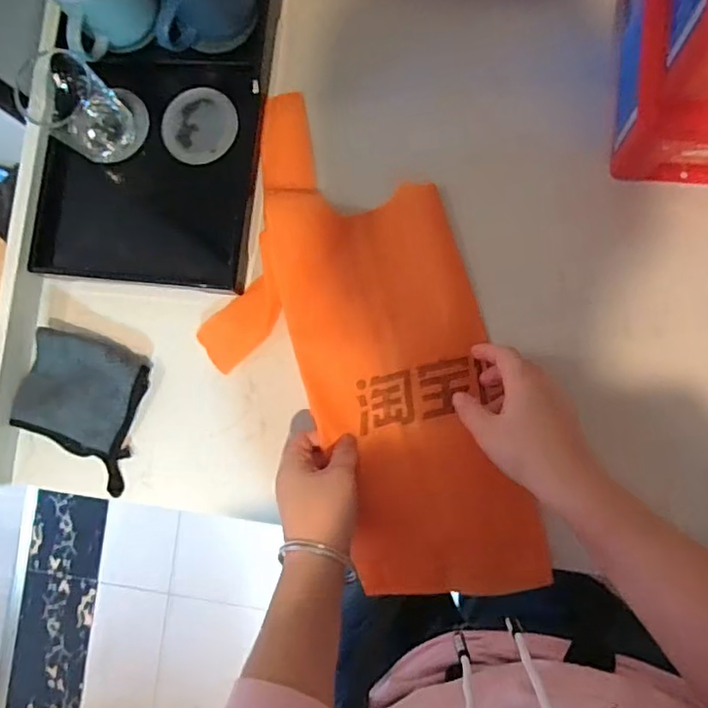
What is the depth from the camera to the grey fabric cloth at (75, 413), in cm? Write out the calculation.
Edges: (150, 362), (107, 492)
Real size across the view ≈ 13.9 cm
Size in the image = √((150 - 107)² + (492 - 362)²) = 137 px
Focal length ≈ 570 px
Depth = focal length × real size / size in the image = 570 × 13.9 / 137 = 57.8 cm
